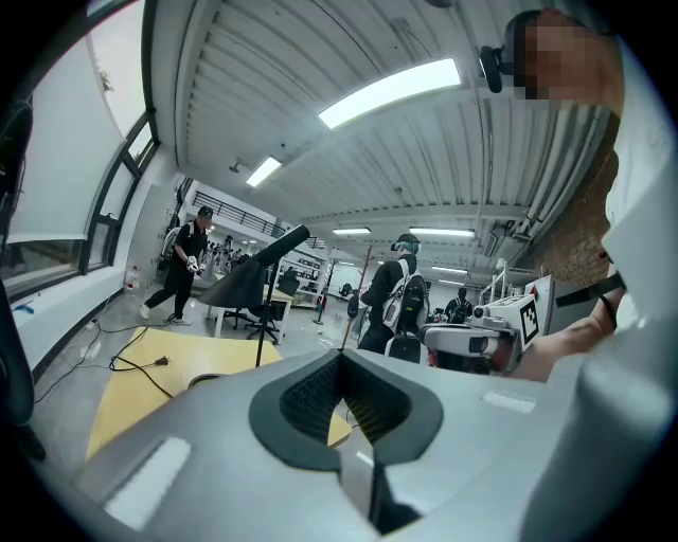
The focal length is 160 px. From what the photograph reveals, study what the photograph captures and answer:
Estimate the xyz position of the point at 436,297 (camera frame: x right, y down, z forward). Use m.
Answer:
(3.757, 0.979, 5.448)

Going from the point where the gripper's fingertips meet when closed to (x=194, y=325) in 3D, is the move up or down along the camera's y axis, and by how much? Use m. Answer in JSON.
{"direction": "down", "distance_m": 0.694}

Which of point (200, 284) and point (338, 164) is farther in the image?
point (200, 284)

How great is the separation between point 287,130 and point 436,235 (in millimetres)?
3767

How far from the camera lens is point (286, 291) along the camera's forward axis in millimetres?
2463

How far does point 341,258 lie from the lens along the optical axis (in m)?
5.213

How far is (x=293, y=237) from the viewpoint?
0.400 m

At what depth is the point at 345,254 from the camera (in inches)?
206.58

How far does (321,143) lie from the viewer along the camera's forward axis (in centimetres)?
162.4

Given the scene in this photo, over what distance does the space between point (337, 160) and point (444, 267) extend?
15.318 feet

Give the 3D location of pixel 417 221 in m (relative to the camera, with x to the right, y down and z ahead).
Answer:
(1.748, -1.099, 3.186)

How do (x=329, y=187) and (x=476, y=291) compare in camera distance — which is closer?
(x=329, y=187)

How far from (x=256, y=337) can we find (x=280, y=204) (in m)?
3.542

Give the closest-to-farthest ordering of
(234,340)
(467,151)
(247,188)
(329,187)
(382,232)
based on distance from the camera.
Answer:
(234,340) → (467,151) → (329,187) → (247,188) → (382,232)

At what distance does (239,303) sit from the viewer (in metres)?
0.289

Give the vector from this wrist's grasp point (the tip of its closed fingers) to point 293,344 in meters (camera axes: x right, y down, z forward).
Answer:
(-0.698, 1.101, 2.263)

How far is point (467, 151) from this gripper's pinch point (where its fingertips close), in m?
2.329

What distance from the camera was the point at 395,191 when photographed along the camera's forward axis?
2473 millimetres

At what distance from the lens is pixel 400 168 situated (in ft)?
6.364

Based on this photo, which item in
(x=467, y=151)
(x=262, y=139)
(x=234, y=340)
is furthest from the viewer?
(x=262, y=139)

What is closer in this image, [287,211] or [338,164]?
[338,164]

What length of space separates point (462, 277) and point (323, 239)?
4.965 meters

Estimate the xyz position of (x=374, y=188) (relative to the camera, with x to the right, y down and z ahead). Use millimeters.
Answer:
(653, -1473, 2604)

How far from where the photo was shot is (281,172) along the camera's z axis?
235.6 cm

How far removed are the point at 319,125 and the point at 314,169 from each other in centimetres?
95.3

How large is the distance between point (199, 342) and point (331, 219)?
4023 mm

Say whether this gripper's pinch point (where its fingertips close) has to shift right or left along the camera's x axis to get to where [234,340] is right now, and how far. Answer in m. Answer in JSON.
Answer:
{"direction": "left", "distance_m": 0.485}
